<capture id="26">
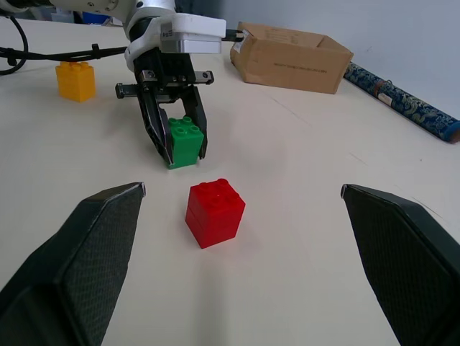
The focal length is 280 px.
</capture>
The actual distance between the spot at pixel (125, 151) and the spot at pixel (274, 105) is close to 10.8 inches.
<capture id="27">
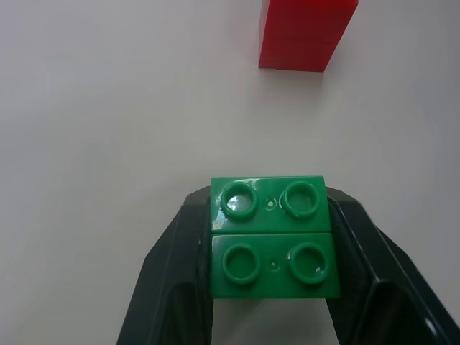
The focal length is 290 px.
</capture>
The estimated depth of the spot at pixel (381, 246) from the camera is 2.5 inches.
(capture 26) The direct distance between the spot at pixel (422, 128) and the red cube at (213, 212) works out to 20.2 inches.
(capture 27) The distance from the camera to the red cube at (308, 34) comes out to 4.6 inches.
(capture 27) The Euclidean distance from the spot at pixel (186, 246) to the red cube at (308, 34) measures 3.9 inches.
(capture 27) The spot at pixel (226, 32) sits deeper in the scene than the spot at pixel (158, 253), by 3.0 inches.
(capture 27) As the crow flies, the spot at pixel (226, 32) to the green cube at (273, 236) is 4.3 inches.
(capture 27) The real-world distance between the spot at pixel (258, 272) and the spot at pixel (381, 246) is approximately 1.1 inches.
